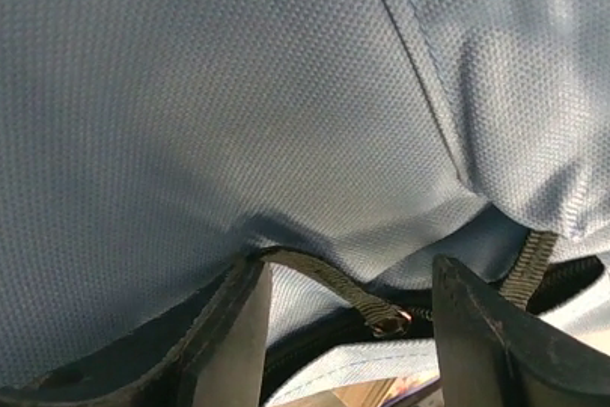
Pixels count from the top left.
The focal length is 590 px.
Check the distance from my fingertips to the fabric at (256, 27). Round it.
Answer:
3 inches.
